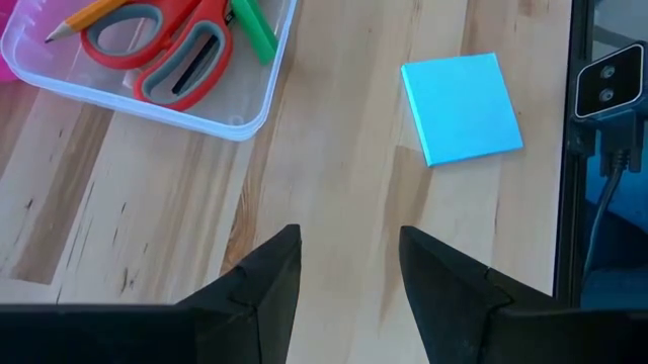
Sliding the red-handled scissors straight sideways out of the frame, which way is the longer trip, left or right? right
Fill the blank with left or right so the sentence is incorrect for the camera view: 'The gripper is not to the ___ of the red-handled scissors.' right
